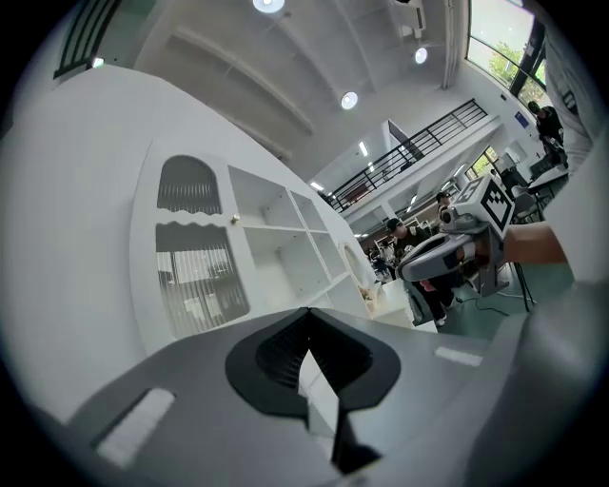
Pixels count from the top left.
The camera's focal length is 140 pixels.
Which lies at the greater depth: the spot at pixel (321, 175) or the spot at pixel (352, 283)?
spot at pixel (321, 175)
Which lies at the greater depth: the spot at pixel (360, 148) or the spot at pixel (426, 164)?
spot at pixel (360, 148)
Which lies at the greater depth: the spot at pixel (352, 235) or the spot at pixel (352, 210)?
spot at pixel (352, 210)
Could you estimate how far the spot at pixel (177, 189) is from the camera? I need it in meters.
0.30
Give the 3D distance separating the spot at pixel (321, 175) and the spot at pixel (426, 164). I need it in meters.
3.72
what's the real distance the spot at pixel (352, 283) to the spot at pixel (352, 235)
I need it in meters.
1.83
